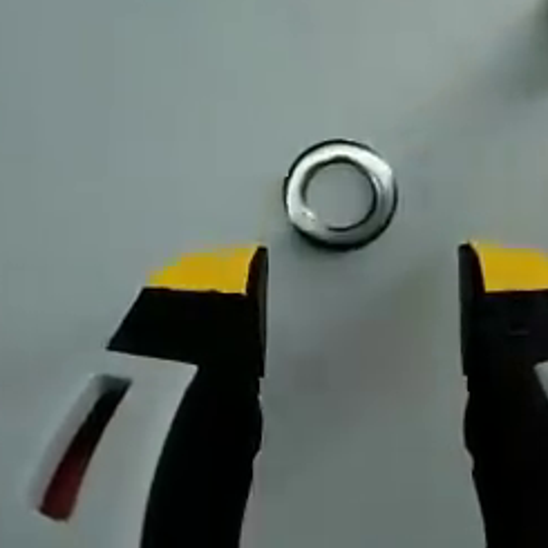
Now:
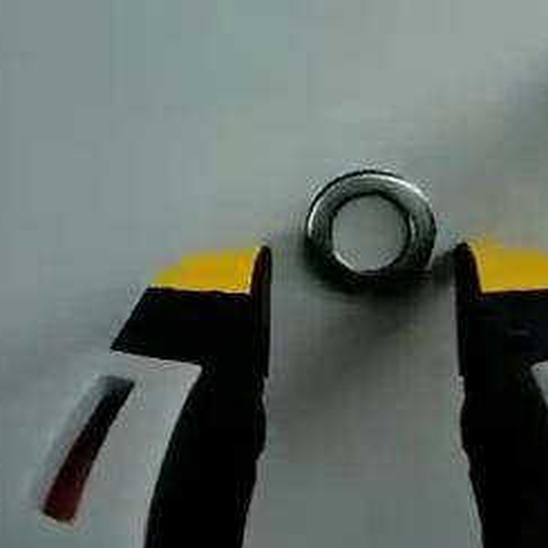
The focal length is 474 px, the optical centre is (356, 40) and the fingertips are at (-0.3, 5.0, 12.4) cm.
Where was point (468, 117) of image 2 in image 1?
[424, 95]
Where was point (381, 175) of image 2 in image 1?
[348, 145]
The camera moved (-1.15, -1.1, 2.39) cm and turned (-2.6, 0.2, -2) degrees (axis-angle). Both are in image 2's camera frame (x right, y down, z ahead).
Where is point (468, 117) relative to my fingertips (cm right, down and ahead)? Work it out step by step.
In image 1: (424, 95)
Lens distortion: small
Corrected for the turn = (424, 95) rotated by (2.6, -0.2, 2) degrees = (420, 76)
Disparity in x = 420 - 468 = -48 px
Pixels from centre = 420 - 356 = 64 px
Depth = (focal length * move right - pixels from centre * move ahead) / disparity = (474 * (-1.15) - 64 * 2.39) / (-48) = (-545.1 - 152.96) / (-48) = -698.06 / (-48) = 14.5 cm
Right of the camera = (x - centre x) * depth / focal length = (468 - 356) * 14.5 / 474 = 3.4 cm
Down from the camera = (y - centre y) * depth / focal length = (117 - 40) * 14.5 / 474 = 2.4 cm
Offset = (right, down, depth) - fingertips = (3.4, 2.4, 14.5) - (-0.3, 5.0, 12.4) = (3.7, -2.6, 2.1) cm
Is that point where the fingertips would close? no
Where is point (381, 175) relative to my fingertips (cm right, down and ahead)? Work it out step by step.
In image 1: (348, 145)
Lens distortion: small
Corrected for the turn = (348, 145) rotated by (2.6, -0.2, 2) degrees = (343, 122)
Disparity in y = 122 - 175 = -53 px
Pixels from centre = 122 - 40 = 82 px
Depth = (focal length * move down - pixels from centre * move ahead) / disparity = (474 * (-1.1) - 82 * 2.39) / (-53) = (-521.4 - 195.98) / (-53) = -717.38 / (-53) = 13.5 cm
Right of the camera: about 0.7 cm
Down from the camera: about 4.0 cm
Offset = (right, down, depth) - fingertips = (0.7, 4.0, 13.5) - (-0.3, 5.0, 12.4) = (1.0, -1.0, 1.1) cm
Is that point where the fingertips would close? maybe
